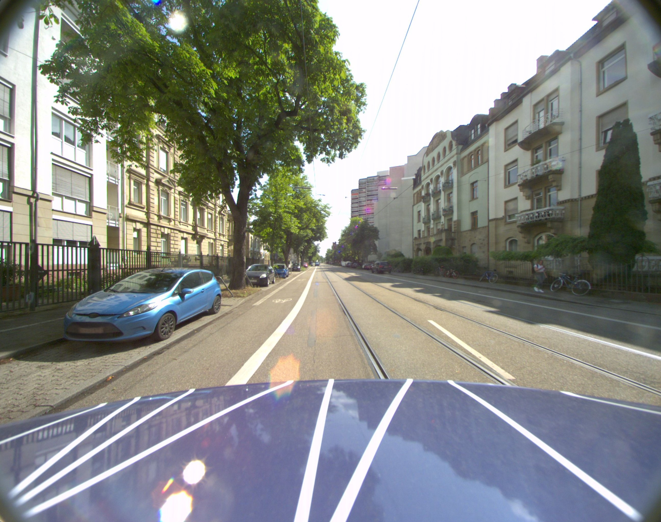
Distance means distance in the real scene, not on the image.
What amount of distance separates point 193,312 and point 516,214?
2706cm

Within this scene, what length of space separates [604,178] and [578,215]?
7837 mm

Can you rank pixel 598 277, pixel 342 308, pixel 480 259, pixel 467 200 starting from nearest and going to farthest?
1. pixel 342 308
2. pixel 598 277
3. pixel 480 259
4. pixel 467 200

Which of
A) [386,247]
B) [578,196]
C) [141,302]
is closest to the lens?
[141,302]

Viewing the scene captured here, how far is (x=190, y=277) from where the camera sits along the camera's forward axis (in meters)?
6.23

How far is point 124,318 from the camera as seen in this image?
4.29 m

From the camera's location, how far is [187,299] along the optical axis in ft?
17.6

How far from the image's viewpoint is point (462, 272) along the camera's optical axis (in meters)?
23.9

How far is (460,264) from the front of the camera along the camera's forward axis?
78.2ft

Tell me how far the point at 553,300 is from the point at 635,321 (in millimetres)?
3378

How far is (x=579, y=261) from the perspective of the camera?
1339 cm

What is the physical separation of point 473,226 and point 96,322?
31720mm

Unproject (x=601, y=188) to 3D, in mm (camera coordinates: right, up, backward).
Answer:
(11952, 3304, -10282)

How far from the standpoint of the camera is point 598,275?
33.7ft

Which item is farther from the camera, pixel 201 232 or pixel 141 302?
pixel 201 232

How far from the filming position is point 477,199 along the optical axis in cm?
2626

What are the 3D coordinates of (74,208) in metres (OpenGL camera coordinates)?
(-14.99, 3.19, -13.53)

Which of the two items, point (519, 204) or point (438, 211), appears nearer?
point (519, 204)

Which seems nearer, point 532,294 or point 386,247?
point 532,294

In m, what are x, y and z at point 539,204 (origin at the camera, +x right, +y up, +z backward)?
(17.36, 4.93, -19.38)

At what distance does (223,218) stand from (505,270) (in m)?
35.4

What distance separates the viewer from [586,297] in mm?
10242

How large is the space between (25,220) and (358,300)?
16250 millimetres
